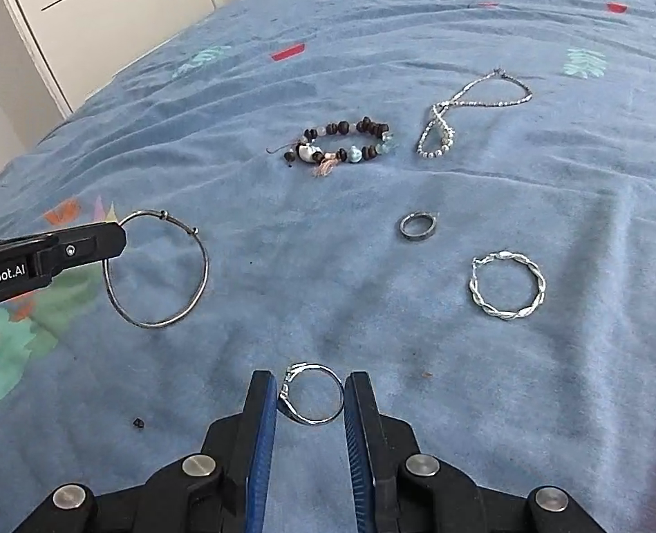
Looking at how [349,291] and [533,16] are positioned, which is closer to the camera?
[349,291]

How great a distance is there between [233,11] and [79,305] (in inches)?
32.26

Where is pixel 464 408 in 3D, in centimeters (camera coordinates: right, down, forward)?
(5.8, 5.9, 16.5)

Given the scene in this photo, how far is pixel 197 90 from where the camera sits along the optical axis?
0.461 m

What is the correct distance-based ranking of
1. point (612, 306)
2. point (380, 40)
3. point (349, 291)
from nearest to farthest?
point (612, 306) → point (349, 291) → point (380, 40)

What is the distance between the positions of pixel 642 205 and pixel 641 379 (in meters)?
0.121

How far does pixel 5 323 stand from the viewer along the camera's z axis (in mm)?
287

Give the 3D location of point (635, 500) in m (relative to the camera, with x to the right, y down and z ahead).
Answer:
(0.121, 0.090, 0.114)

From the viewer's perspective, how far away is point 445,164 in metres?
0.272

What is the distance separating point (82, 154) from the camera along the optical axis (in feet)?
1.514

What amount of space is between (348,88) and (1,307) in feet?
1.255

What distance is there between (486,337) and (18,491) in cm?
27.4

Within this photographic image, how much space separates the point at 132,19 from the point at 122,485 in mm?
1347

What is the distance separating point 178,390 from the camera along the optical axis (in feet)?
0.695

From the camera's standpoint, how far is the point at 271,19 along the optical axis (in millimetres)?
654

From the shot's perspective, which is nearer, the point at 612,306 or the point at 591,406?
the point at 591,406

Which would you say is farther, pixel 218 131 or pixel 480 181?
pixel 218 131

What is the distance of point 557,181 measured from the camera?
0.780 ft

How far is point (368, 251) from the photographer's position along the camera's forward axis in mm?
238

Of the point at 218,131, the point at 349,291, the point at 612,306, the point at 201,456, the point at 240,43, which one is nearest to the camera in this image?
the point at 201,456

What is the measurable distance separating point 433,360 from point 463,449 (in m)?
0.044

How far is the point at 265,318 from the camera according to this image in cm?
22.9

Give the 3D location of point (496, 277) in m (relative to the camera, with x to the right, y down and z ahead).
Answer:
(0.085, 0.005, 0.204)
